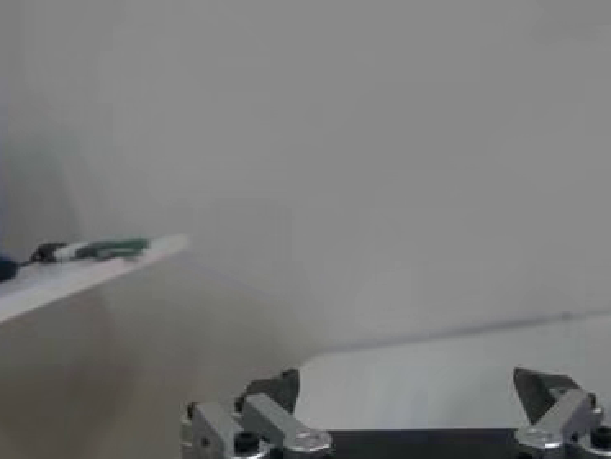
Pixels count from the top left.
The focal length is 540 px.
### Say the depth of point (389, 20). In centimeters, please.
65.2 centimeters.

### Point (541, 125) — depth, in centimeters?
62.0 centimeters.

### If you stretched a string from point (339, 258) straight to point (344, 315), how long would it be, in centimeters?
8.2 centimeters.

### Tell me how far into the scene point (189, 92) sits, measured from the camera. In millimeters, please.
748 millimeters.

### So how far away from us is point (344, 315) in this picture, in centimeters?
74.5 centimeters.

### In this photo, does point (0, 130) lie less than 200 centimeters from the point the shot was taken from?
Yes.

